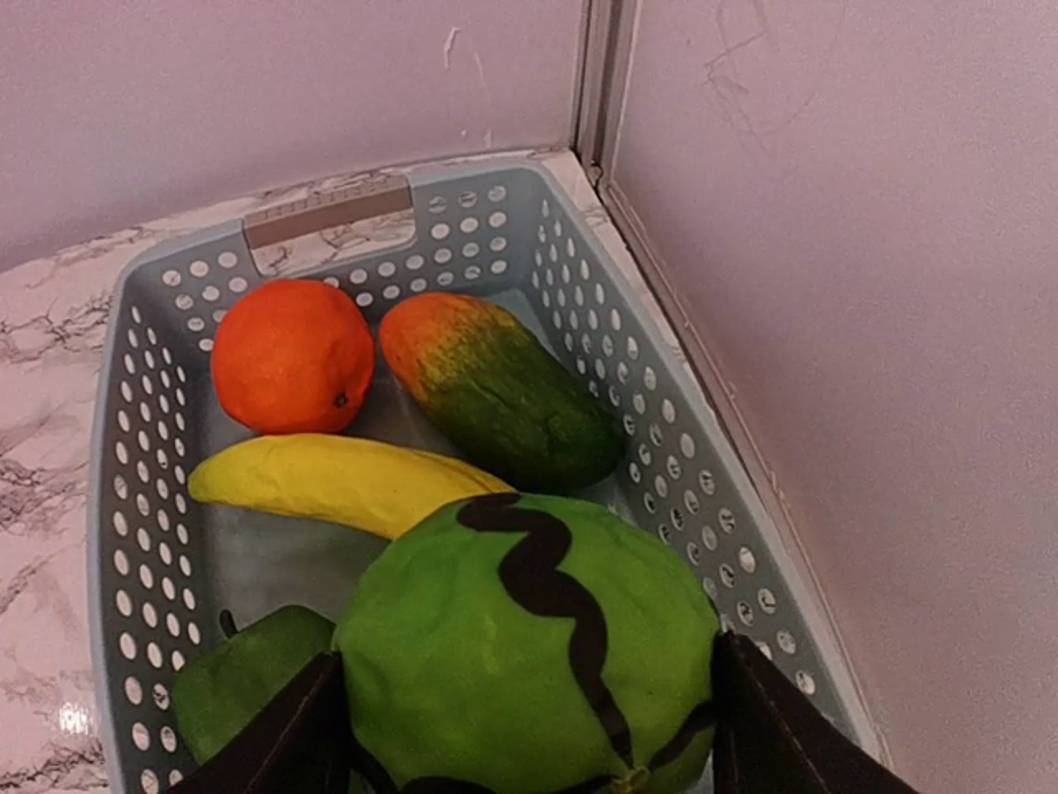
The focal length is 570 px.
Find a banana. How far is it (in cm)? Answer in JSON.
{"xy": [372, 487], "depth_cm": 18.0}
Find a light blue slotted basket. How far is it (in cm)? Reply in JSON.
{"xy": [501, 235], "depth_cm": 28.4}
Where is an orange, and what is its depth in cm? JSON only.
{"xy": [291, 364], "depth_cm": 21.2}
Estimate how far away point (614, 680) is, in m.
0.07
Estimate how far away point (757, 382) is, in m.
0.30
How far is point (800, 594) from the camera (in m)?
0.15
